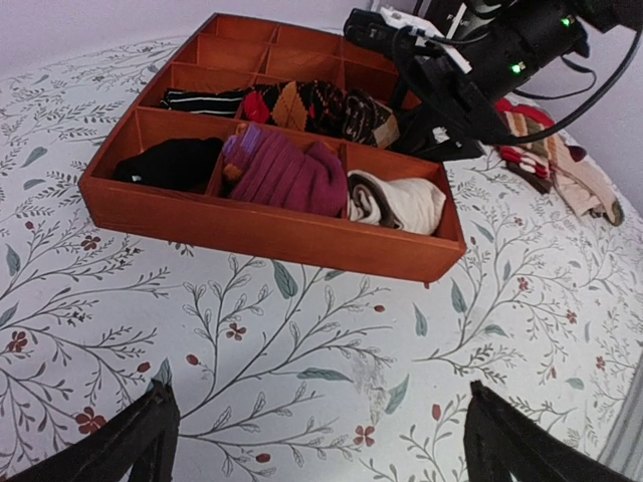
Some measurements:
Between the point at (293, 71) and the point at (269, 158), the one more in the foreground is the point at (269, 158).
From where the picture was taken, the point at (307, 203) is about 0.22 metres away.
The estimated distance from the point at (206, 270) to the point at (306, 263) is 0.07 metres.
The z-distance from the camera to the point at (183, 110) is 0.26 metres.
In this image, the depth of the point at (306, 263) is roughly 0.25 metres.
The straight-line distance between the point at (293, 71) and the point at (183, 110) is 0.17 metres.
